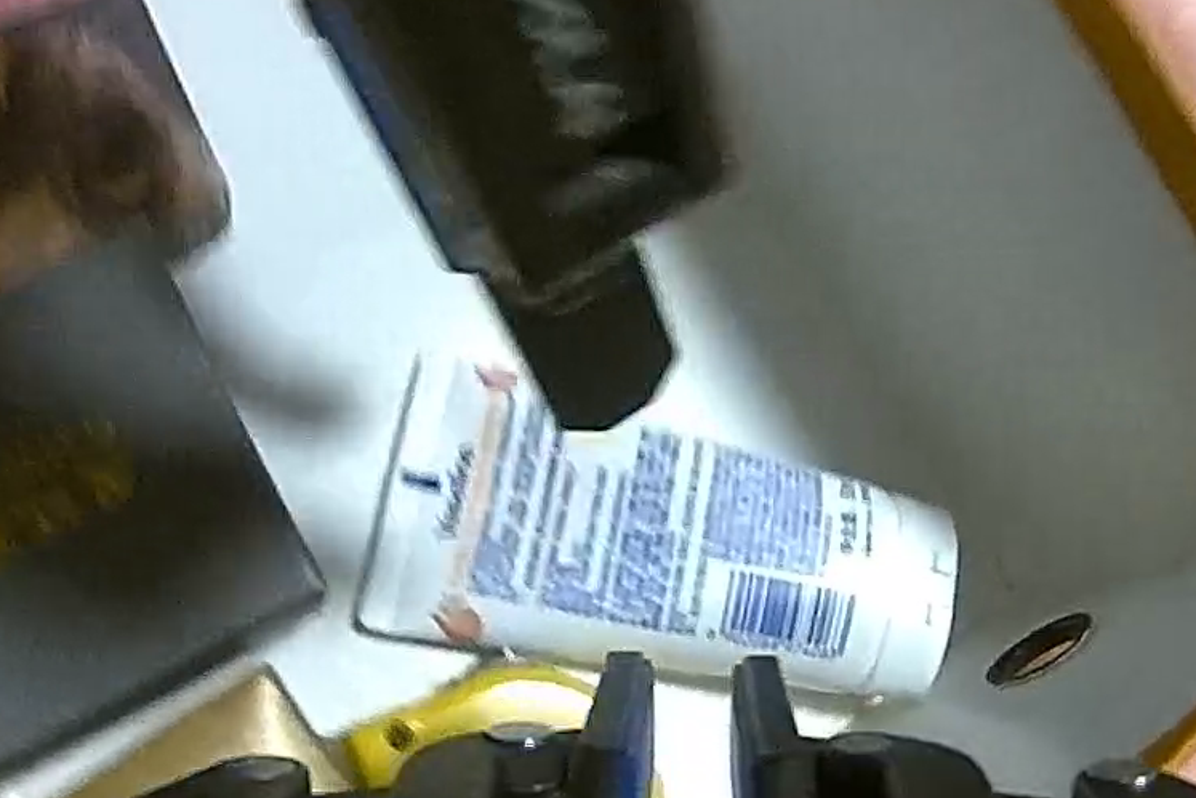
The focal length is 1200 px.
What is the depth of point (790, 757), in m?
0.106
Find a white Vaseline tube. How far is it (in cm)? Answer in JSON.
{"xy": [530, 537], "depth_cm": 23.9}
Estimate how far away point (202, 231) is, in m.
0.221
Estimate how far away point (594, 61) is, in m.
0.067
